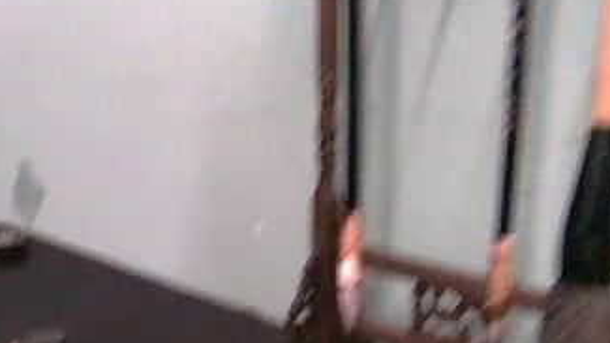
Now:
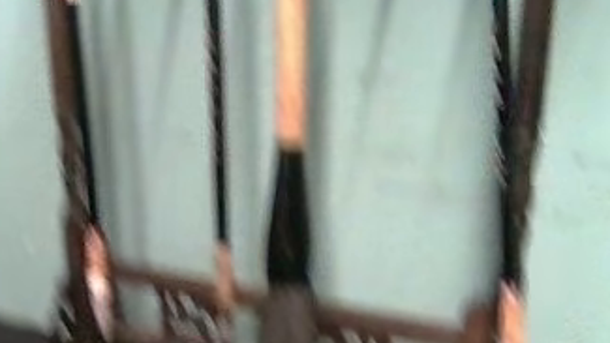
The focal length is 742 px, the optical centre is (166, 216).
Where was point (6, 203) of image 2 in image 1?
[238, 183]
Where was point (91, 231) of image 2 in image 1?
[346, 212]
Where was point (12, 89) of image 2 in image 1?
[258, 65]
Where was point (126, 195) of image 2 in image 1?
[375, 181]
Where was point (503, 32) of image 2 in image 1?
out of view
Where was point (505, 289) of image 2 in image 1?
out of view
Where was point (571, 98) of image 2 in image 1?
out of view
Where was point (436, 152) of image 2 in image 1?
out of view
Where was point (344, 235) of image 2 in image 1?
out of view
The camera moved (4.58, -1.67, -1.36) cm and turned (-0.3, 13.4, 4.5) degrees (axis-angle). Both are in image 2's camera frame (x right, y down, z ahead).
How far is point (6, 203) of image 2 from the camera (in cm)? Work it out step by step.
In image 1: (238, 183)
Lens distortion: small
With the camera's turn undone = (238, 183) rotated by (0.3, -13.4, -4.5) degrees = (61, 180)
Parallax in x = 61 - 6 = 55 px
Pixels from centre = 61 - 166 = -105 px
Depth = (focal length * move right - pixels from centre * move ahead) / parallax = (742 * 4.58 - (-105) * (-1.36)) / 55 = (3398.36 - 142.8) / 55 = 3255.56 / 55 = 59.2 cm
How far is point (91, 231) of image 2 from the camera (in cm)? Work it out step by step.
In image 1: (346, 212)
Lens distortion: small
With the camera's turn undone = (346, 212) rotated by (0.3, -13.4, -4.5) degrees = (168, 201)
Parallax in x = 168 - 91 = 77 px
Pixels from centre = 168 - 166 = 2 px
Depth = (focal length * move right - pixels from centre * move ahead) / parallax = (742 * 4.58 - 2 * (-1.36)) / 77 = (3398.36 - (-2.72)) / 77 = 3401.08 / 77 = 44.2 cm
